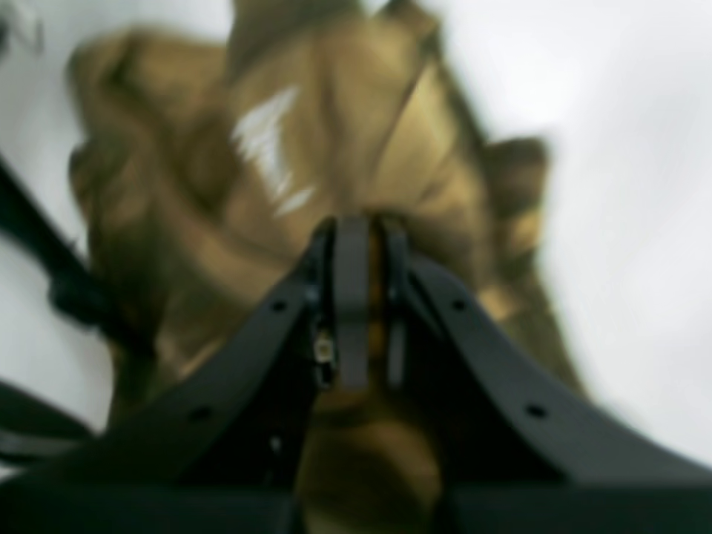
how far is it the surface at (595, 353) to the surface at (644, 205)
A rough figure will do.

0.07 m

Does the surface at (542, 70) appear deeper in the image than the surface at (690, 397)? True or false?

true

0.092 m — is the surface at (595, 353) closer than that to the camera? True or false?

false

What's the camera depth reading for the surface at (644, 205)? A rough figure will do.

0.17 m, roughly.

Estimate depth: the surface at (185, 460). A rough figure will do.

It's roughly 0.05 m from the lens.

